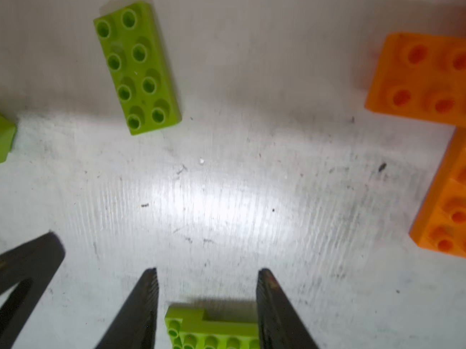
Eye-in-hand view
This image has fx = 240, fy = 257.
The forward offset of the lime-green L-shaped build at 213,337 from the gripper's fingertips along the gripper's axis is 3.8 centimetres.
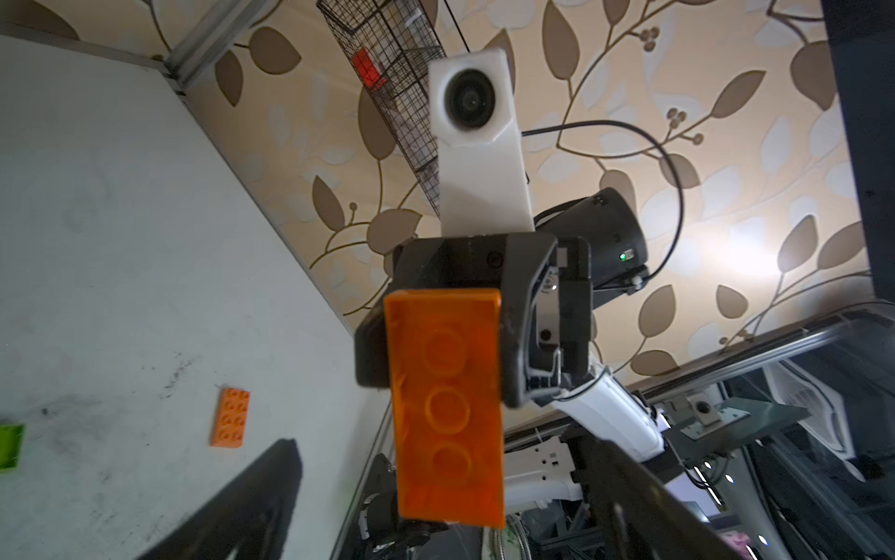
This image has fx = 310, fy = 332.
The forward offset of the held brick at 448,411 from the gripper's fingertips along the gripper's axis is 0.6 centimetres.
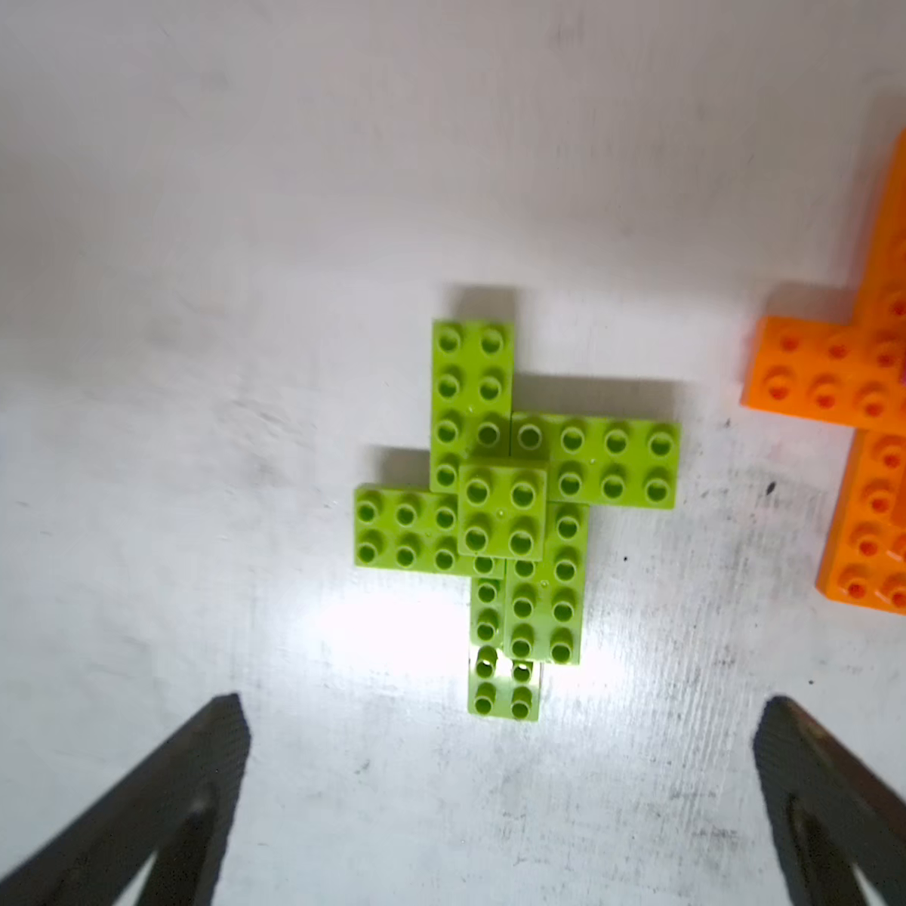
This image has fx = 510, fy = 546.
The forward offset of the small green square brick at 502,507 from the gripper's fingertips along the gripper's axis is 8.8 centimetres.
